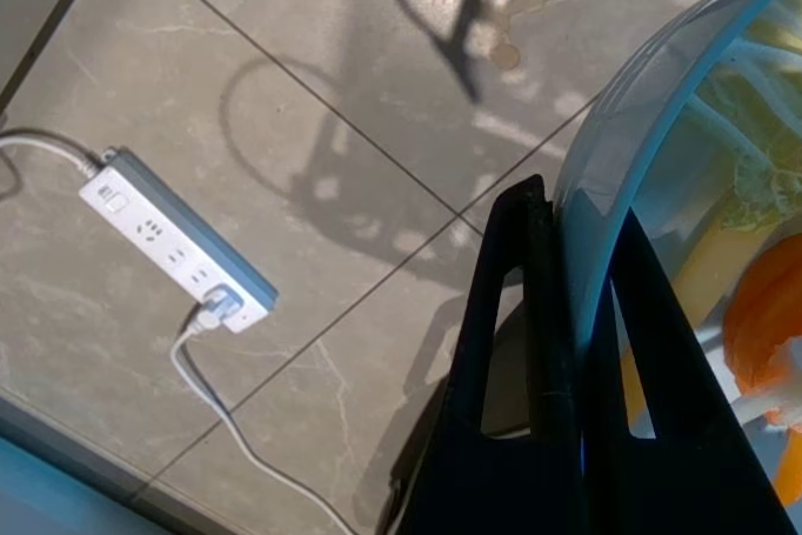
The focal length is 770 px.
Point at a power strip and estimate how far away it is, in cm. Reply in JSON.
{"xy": [124, 193], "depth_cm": 72.0}
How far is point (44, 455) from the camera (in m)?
1.014
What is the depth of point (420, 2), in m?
0.626
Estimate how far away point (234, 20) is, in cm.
64.6
